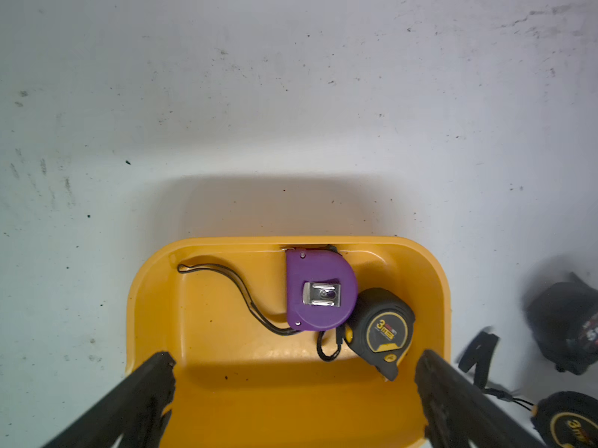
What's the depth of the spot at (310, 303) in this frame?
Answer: 0.224 metres
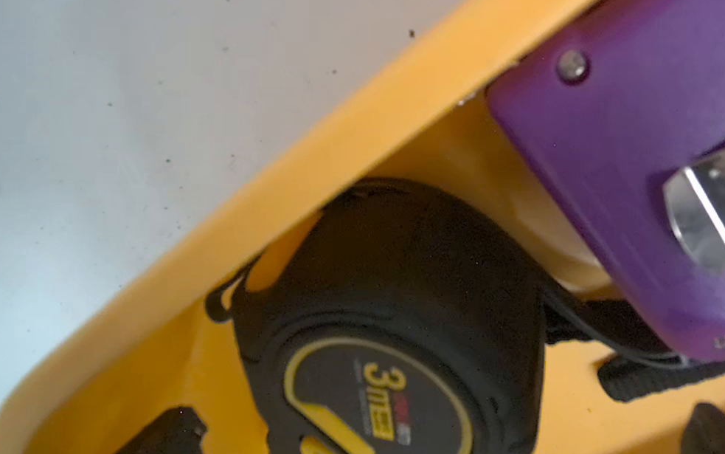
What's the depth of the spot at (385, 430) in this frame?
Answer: 0.104 metres
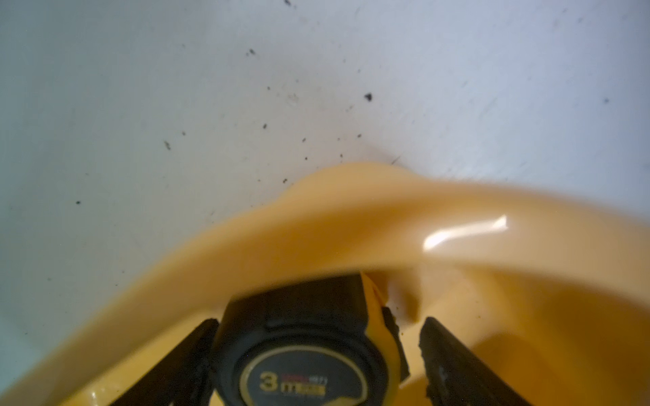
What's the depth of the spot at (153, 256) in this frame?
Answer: 0.101 metres
